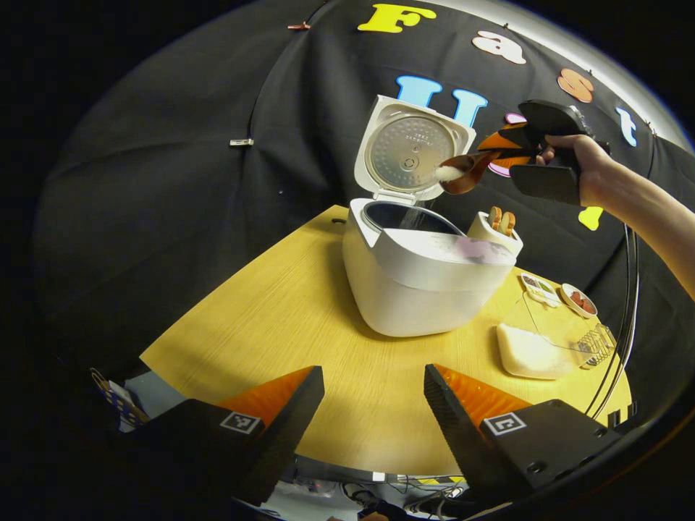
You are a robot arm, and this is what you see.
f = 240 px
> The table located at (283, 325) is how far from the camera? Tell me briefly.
Close to 0.343 m.
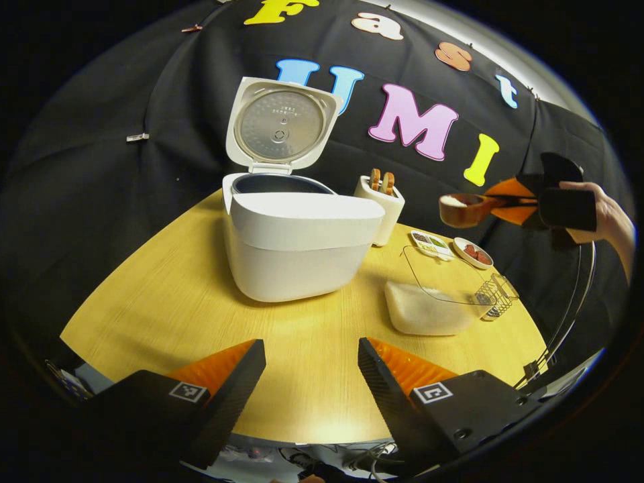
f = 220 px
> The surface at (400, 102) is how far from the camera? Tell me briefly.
Close to 0.610 m.
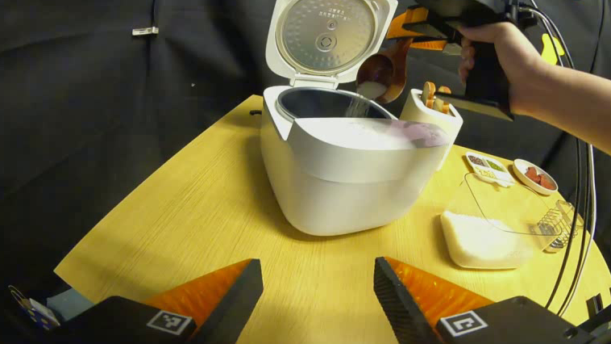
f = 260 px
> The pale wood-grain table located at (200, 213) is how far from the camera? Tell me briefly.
Close to 0.372 m.
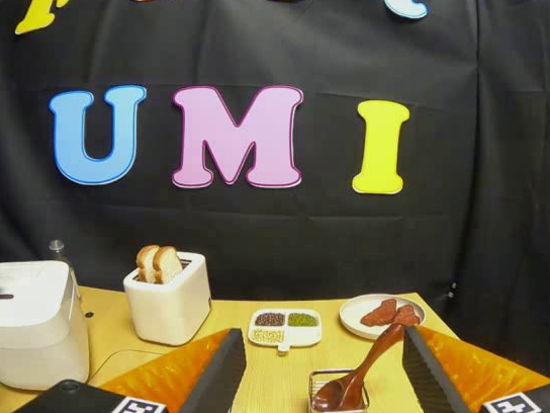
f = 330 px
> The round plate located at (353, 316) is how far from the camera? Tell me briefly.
Close to 0.722 m.
